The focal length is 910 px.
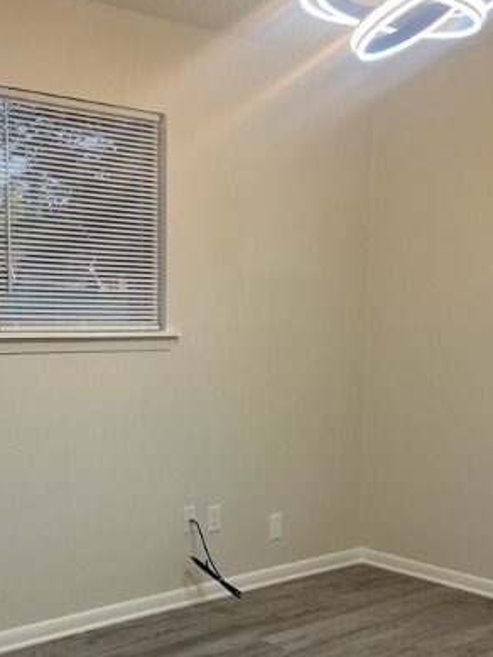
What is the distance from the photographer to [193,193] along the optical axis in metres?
3.90

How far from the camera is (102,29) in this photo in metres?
3.59

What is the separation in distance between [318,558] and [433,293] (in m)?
1.40

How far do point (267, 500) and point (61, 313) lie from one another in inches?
54.6

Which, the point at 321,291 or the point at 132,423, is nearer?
the point at 132,423

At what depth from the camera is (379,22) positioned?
2613 mm

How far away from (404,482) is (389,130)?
67.5 inches

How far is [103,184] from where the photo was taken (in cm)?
364

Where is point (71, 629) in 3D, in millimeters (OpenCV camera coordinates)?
(-696, 1196, 3525)

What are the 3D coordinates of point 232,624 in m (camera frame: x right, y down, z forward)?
(-0.06, 1.22, 3.69)

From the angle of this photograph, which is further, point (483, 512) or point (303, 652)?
point (483, 512)

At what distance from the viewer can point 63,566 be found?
3523mm

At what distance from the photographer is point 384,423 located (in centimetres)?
458

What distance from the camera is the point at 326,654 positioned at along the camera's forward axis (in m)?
3.38

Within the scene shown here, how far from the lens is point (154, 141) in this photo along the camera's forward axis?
12.4 ft

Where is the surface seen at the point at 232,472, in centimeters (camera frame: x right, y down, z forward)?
(-7, 65, 409)

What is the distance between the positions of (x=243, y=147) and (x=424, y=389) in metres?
1.42

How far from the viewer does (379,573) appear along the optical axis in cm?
446

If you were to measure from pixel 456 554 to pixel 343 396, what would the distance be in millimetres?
935

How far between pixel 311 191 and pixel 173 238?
0.85 metres

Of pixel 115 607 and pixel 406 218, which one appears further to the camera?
pixel 406 218
